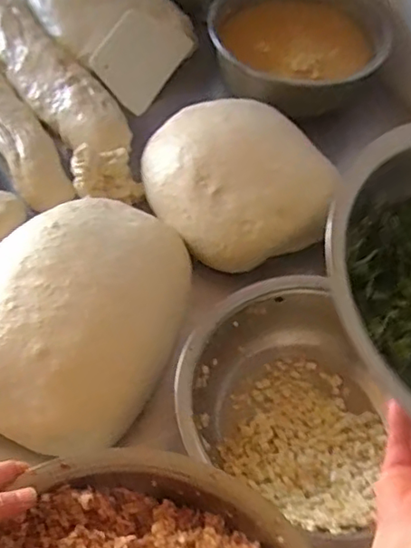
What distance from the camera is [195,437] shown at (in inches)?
20.74

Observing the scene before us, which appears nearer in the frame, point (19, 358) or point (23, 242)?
point (19, 358)

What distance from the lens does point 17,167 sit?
30.09 inches

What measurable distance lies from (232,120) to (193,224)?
149 millimetres

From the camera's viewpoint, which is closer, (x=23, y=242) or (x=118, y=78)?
(x=23, y=242)

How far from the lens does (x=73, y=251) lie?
59.1 centimetres

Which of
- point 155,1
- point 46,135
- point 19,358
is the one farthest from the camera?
point 155,1

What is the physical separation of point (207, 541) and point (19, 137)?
575 millimetres

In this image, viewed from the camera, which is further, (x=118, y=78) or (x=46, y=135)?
(x=118, y=78)

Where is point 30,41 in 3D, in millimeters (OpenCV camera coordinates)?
(-263, -341, 878)

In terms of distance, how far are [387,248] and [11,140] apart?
53.8 centimetres

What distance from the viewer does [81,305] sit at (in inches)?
22.22

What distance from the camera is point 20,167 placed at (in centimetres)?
76.5

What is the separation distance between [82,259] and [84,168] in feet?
0.625

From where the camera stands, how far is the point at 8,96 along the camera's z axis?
82.3cm

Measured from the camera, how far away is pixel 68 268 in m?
0.578

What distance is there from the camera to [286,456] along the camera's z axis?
572 mm

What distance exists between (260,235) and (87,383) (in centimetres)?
26.2

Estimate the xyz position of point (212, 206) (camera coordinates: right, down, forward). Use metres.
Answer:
(0.005, -0.076, 0.683)

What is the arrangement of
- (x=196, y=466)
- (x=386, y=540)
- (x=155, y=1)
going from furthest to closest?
(x=155, y=1)
(x=196, y=466)
(x=386, y=540)

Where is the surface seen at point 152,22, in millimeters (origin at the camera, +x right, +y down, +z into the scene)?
(-82, -363, 890)

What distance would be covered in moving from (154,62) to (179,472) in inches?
26.32

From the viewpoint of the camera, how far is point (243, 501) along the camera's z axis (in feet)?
1.528
